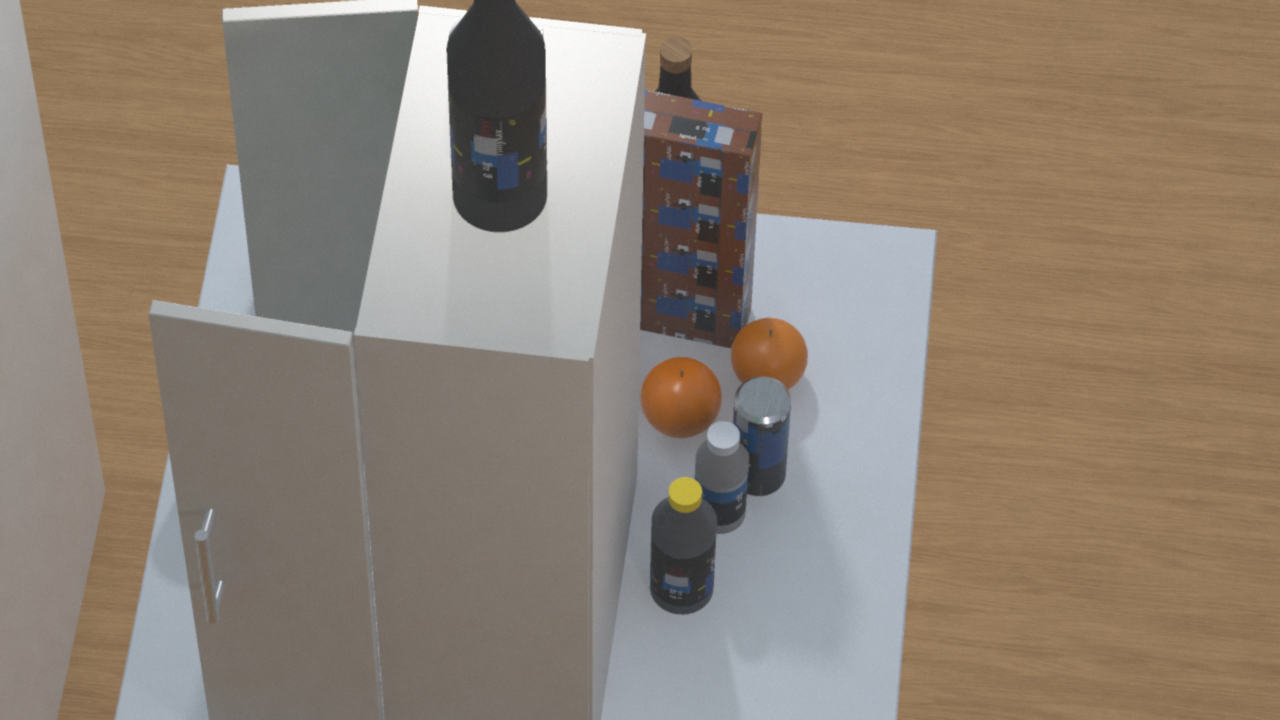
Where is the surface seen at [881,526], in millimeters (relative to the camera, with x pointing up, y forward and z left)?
(-158, 3994, -229)

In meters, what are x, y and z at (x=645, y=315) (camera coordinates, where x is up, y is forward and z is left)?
(0.043, 4.094, -0.005)

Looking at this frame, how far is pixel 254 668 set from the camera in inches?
147.07

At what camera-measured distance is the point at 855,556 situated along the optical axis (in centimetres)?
397.5

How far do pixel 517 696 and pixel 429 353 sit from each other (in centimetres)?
52.9

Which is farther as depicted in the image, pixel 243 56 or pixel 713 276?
pixel 713 276

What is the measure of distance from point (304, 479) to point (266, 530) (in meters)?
0.10

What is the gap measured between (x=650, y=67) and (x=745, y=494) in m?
1.28

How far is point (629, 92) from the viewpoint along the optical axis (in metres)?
3.42

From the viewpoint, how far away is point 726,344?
410.2 centimetres

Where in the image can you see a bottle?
(724, 475)

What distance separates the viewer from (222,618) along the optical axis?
3.67 m

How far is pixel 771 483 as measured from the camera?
3992 mm

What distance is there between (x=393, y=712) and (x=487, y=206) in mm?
643

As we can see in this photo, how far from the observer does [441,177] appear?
3374 millimetres

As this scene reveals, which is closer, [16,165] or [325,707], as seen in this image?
[325,707]

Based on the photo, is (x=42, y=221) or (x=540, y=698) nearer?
(x=540, y=698)

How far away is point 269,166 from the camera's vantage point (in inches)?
142.89
